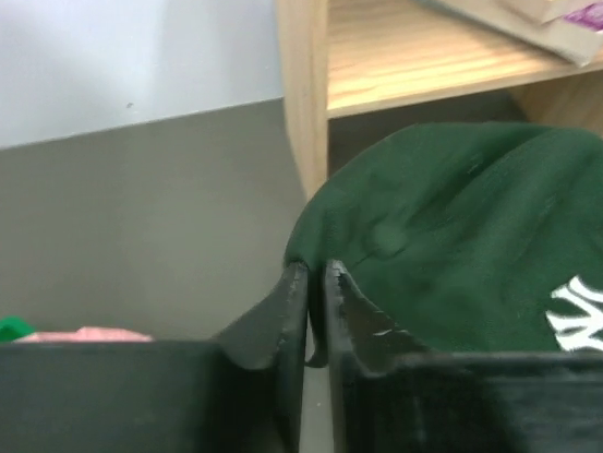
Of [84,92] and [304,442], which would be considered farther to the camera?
[84,92]

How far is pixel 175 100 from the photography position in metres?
0.685

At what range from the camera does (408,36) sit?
452mm

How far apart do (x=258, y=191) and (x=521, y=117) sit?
0.443 meters

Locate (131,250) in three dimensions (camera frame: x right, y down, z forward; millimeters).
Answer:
(-226, 32, 572)

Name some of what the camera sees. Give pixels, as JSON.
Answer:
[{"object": "dark green fabric baseball cap", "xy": [472, 226]}]

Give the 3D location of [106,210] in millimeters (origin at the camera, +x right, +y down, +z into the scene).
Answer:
(-278, -23, 611)

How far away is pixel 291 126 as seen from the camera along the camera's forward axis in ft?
1.983

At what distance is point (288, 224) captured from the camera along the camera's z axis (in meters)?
0.583

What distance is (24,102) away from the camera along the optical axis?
63.2 cm

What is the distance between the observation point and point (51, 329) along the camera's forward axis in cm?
51.8

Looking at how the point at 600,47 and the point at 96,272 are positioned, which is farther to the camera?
the point at 96,272

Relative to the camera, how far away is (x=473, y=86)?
1.357 ft

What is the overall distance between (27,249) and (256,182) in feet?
1.057

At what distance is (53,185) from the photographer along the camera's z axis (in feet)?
2.103

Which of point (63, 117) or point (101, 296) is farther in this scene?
point (63, 117)

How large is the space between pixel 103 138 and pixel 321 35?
49.2cm

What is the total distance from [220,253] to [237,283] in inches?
1.95
